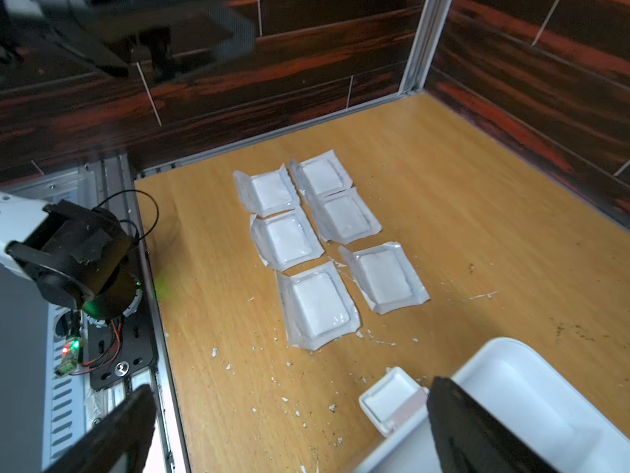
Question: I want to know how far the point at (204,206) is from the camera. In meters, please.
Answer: The point at (204,206) sits about 0.48 meters away.

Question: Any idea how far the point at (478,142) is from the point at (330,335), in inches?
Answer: It comes to 20 inches.

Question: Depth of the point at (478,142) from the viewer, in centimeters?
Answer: I'd estimate 63 centimeters.

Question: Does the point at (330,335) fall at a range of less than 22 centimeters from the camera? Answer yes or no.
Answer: No

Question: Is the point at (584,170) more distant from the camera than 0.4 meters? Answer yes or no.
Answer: Yes

